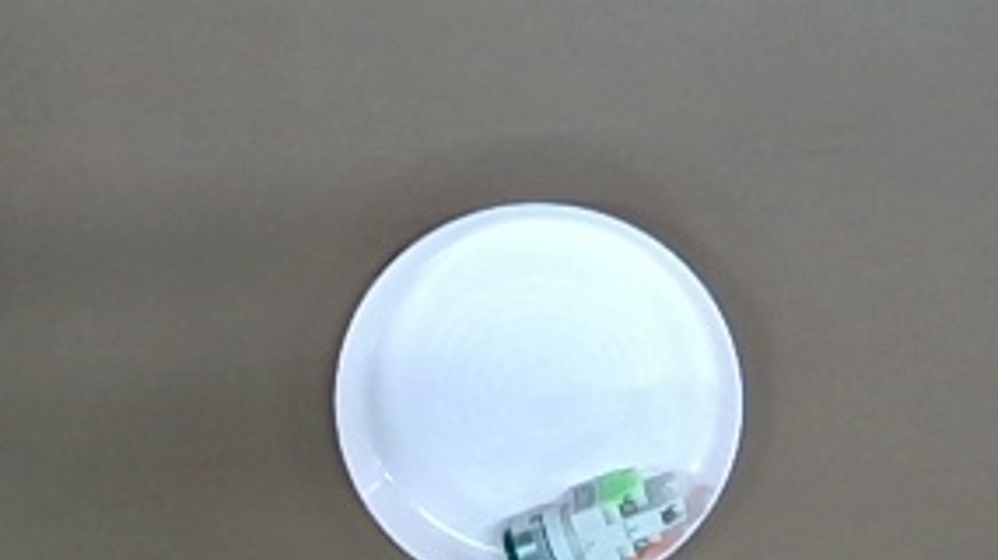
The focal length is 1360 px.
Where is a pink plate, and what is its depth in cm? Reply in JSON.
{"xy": [499, 341], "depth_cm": 62.4}
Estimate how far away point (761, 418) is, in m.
0.63
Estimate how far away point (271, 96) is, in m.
0.61
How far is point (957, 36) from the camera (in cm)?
60.7
